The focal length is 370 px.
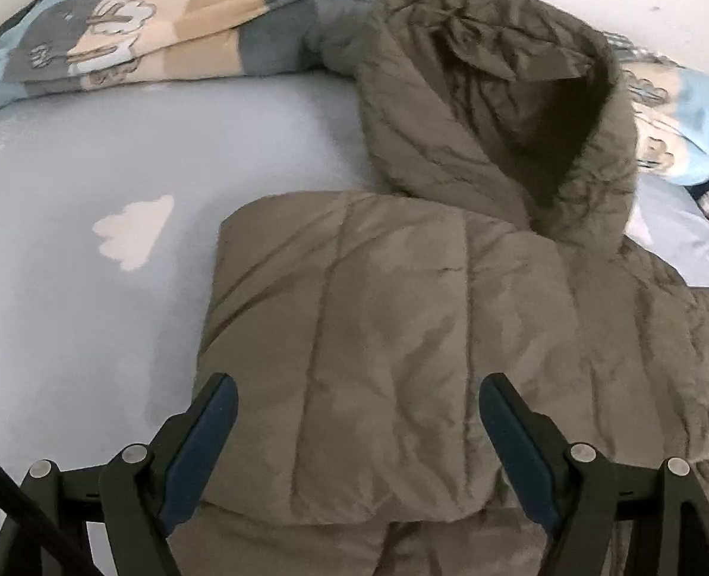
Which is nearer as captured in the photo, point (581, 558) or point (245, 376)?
point (581, 558)

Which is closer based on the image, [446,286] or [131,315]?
[446,286]

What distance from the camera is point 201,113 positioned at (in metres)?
0.381

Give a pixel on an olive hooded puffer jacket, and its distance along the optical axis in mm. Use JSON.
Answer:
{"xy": [440, 334], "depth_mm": 164}

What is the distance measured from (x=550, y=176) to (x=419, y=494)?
334 millimetres

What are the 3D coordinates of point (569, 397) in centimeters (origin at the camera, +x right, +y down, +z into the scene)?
(10.1, 5.2, 14.6)

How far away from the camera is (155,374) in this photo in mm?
206

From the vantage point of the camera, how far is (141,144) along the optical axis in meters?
0.336

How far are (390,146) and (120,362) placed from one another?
0.879ft

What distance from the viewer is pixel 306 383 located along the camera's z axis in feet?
0.478

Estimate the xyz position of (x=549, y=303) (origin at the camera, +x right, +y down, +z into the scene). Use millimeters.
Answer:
(107, 9, 182)

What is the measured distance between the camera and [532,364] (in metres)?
0.160

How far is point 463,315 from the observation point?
0.564 feet

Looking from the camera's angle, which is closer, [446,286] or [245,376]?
[245,376]

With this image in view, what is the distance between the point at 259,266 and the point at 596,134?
1.053 feet

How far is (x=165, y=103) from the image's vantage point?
0.389m

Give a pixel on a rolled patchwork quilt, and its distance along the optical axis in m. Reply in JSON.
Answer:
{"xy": [125, 31], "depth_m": 0.360}

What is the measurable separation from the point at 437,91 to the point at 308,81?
0.215 meters

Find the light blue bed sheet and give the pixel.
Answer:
[41, 263]

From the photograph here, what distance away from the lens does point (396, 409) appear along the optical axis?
0.467 ft
